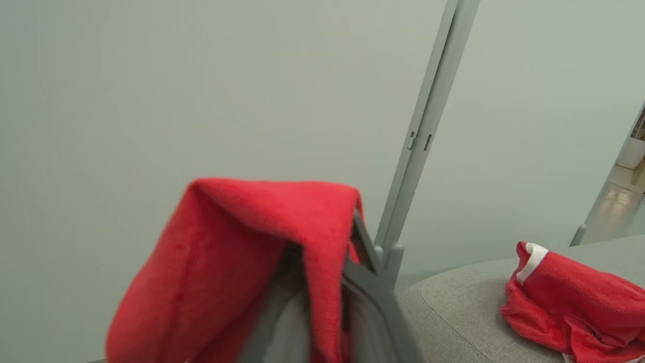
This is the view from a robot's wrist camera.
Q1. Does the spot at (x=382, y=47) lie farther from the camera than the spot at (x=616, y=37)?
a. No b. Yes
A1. a.

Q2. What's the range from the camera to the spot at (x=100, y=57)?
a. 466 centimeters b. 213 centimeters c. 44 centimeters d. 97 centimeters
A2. c.

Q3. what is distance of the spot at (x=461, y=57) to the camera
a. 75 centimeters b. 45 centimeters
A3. a.

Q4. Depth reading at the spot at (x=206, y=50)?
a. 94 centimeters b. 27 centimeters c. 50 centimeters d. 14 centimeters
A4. c.

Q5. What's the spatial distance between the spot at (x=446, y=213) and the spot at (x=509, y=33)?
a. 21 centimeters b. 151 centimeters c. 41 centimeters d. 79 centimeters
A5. c.

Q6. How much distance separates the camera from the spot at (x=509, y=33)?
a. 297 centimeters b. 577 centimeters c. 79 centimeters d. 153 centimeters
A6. c.

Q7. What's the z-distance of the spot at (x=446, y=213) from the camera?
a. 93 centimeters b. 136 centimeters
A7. a.

